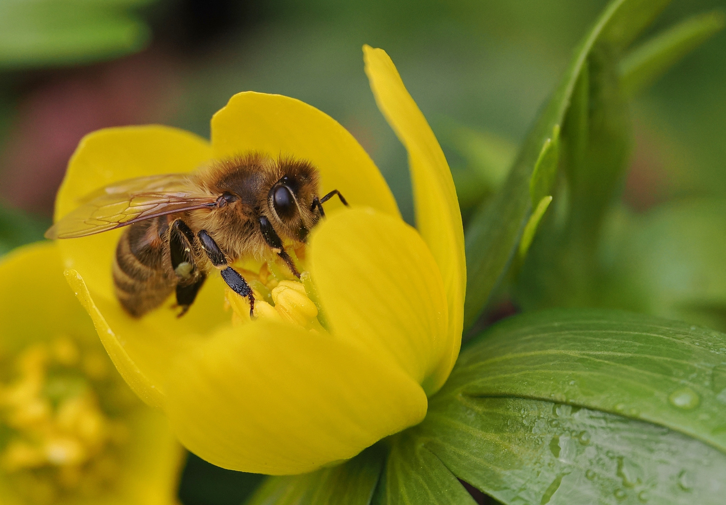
Give the depth of the honey bee relative to the camera.
62mm
Give the depth of point (393, 297) relative to the camera.
49mm
Give the depth of point (314, 394) relative to the camera.
46mm
